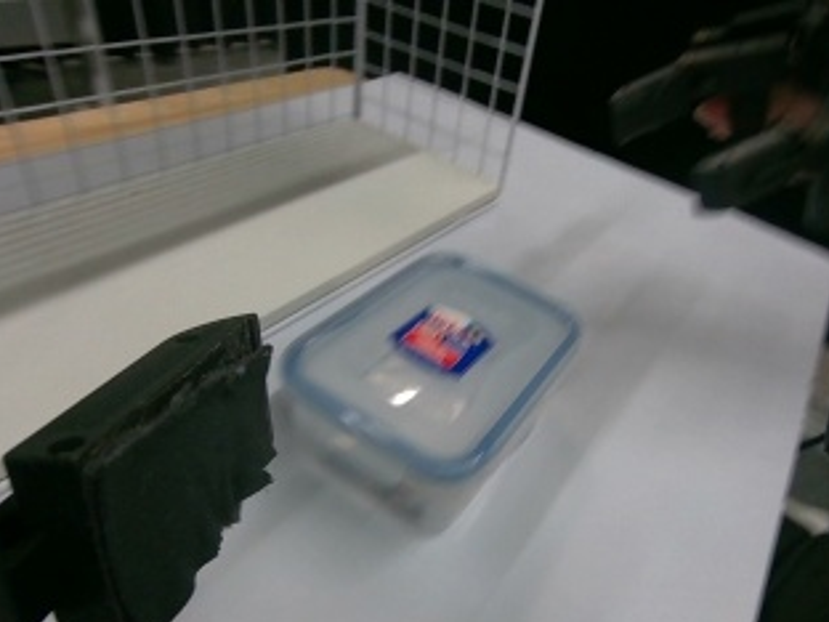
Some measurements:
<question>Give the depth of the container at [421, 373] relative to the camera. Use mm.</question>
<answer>231 mm.</answer>
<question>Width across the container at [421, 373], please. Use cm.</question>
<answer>12.4 cm.</answer>
